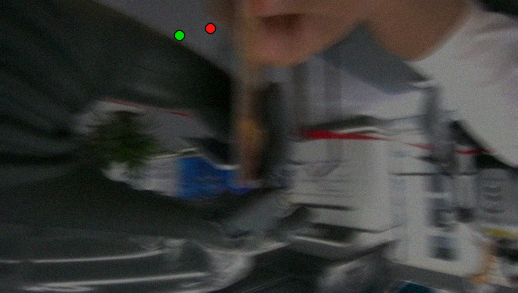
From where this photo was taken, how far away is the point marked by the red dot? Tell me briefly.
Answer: It's roughly 1.99 m from the lens.
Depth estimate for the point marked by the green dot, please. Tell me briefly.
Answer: That's 2.08 m.
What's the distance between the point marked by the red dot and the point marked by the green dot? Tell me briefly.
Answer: ~0.27 m
